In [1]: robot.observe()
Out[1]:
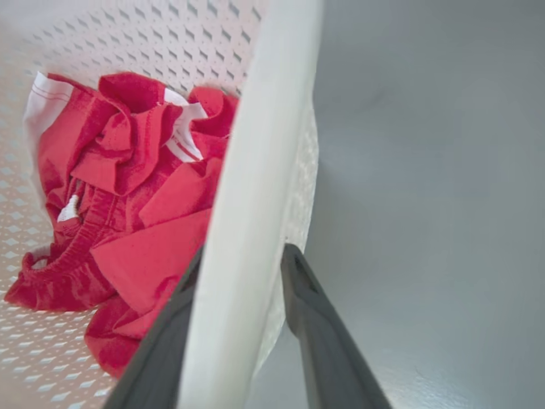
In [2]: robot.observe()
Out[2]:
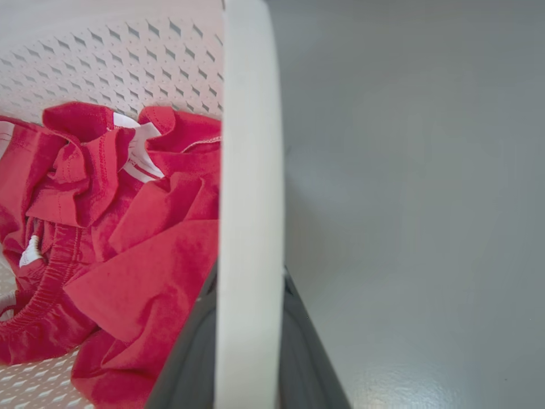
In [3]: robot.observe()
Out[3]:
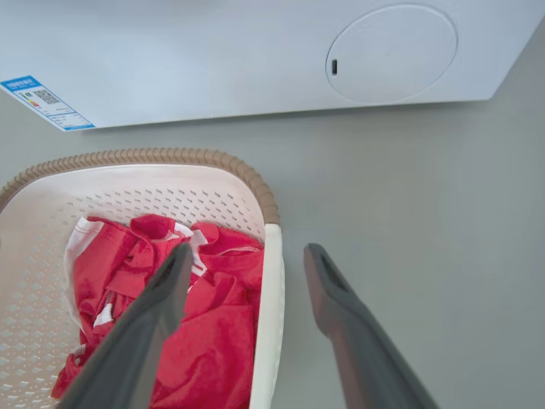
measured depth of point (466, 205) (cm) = 30.4
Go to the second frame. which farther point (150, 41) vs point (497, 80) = point (497, 80)
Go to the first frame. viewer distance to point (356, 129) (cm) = 22.4
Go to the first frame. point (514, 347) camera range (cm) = 16.9
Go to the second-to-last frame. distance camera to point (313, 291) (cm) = 21.3
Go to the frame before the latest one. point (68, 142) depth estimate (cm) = 21.9
